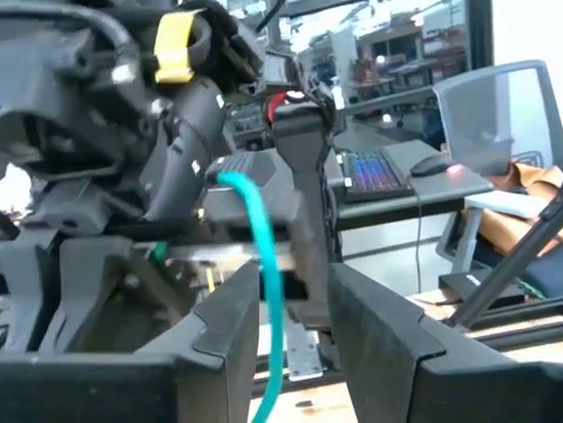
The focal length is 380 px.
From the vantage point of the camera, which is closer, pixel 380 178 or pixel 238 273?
pixel 238 273

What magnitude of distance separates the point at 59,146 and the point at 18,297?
0.203 ft

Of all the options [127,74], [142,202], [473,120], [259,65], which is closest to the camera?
[127,74]

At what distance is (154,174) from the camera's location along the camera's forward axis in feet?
0.526

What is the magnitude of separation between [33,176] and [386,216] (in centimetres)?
84.9

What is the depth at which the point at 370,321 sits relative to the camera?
0.244 ft

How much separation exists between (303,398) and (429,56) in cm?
374.3

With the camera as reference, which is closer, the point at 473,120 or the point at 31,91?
the point at 31,91

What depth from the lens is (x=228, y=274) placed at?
0.510 feet

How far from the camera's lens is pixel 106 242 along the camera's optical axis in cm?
13.2

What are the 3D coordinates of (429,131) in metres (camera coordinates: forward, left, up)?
(3.735, -1.400, 0.763)

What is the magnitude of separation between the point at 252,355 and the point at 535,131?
1.767 meters

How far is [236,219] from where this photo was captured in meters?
0.127

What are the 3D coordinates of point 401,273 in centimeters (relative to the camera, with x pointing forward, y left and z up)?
(232.0, -70.9, -36.7)

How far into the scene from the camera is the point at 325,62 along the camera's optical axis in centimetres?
359.3

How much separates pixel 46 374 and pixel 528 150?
1.783m

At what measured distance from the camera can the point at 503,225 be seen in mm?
1240

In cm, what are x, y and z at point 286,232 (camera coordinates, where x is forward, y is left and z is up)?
(13.0, -0.1, -0.7)

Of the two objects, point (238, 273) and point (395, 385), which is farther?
point (238, 273)

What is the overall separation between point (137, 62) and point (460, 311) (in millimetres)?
576

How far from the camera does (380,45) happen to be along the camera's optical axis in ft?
11.740

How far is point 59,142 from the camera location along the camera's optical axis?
131 mm

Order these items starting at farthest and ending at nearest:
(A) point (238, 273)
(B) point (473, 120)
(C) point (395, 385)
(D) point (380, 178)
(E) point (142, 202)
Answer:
(B) point (473, 120), (D) point (380, 178), (E) point (142, 202), (A) point (238, 273), (C) point (395, 385)
